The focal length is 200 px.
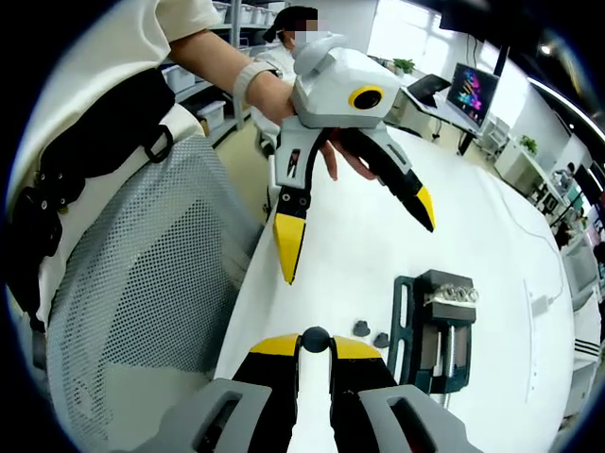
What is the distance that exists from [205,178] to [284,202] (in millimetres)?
117

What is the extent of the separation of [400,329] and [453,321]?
0.07 m

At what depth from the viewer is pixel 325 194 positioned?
316mm

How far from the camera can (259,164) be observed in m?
1.52

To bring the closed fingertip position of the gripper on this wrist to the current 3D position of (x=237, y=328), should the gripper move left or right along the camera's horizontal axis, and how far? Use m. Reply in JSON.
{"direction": "left", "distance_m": 0.085}

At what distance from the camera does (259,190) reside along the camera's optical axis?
1.35 metres

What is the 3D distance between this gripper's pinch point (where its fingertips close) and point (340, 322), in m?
0.09

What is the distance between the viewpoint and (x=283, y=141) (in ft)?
0.48

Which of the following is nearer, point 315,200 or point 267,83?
point 267,83

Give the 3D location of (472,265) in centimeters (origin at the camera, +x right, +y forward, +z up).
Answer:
(28.1, 26.6, -4.6)

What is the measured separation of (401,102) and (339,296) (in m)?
3.41

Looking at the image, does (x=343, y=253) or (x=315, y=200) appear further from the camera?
(x=315, y=200)

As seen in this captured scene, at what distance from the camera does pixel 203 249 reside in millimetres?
207

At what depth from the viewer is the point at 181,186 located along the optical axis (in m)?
0.17

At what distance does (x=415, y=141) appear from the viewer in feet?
1.62

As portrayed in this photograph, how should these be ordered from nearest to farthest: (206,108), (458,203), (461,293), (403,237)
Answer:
(461,293) < (403,237) < (458,203) < (206,108)

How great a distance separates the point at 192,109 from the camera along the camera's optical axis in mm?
1261

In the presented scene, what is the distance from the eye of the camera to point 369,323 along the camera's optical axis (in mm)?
209

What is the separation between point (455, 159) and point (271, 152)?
0.89 meters

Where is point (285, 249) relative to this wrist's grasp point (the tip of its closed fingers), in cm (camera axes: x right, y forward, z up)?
(-2.2, 1.2, 5.5)

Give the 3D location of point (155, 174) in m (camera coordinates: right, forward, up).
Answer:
(-0.146, 0.139, 0.061)

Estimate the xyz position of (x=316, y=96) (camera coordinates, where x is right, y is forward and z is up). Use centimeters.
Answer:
(0.3, 11.6, 10.1)

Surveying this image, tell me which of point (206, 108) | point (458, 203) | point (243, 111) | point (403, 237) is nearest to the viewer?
point (403, 237)

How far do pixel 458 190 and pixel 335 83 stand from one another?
44.1 cm

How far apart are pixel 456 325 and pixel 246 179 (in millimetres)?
1507

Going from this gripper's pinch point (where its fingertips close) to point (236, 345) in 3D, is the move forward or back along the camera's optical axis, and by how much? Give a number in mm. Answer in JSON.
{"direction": "forward", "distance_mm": 58}

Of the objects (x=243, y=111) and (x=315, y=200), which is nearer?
(x=315, y=200)
